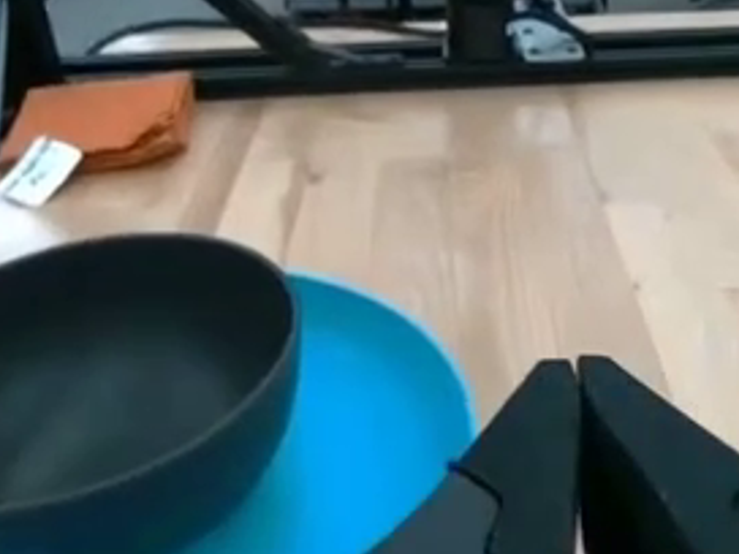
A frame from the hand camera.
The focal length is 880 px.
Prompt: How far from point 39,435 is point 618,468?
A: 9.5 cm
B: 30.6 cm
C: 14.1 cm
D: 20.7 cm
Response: B

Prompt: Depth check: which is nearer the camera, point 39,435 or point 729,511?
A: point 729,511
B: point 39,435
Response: A

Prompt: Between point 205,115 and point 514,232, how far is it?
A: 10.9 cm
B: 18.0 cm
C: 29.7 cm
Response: C

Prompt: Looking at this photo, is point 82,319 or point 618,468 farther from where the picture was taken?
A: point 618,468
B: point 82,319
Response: B

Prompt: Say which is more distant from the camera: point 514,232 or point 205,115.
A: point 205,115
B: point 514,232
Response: A

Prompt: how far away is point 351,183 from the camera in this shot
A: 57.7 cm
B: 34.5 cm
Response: A

